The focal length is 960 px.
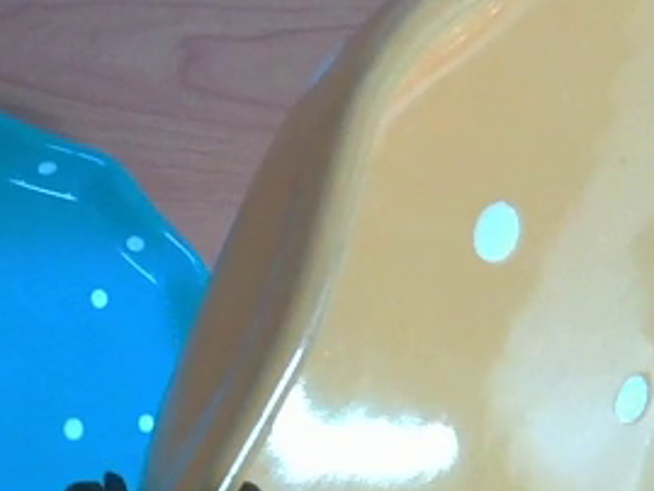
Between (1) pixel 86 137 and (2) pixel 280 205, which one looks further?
(1) pixel 86 137

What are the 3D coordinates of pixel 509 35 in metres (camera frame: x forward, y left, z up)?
(0.119, -0.021, 0.025)

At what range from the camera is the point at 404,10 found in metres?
0.083

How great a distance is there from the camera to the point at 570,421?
0.142 metres

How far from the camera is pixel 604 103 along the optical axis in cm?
13.2

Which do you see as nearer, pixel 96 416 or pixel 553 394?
pixel 553 394

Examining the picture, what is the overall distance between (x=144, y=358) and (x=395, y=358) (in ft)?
0.754

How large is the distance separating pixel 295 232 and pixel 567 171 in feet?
0.192

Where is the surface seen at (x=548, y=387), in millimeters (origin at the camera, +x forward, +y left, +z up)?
(138, -29, -19)

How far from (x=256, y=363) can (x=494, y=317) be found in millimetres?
54

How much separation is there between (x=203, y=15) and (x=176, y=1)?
14 millimetres

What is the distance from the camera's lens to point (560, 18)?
0.405 ft

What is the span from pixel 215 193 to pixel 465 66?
0.275 metres

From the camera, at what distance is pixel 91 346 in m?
0.321

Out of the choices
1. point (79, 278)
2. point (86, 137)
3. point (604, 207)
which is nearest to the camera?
point (604, 207)

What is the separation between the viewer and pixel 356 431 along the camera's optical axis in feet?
0.385

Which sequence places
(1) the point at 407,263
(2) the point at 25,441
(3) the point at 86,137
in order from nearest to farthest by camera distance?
(1) the point at 407,263
(2) the point at 25,441
(3) the point at 86,137

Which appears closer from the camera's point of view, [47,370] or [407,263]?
[407,263]

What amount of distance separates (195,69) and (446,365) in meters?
0.284

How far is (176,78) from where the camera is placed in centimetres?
37.8

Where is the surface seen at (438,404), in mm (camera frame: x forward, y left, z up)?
(125, -13, -20)

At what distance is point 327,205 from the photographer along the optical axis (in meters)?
0.081

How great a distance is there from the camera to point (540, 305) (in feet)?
0.438
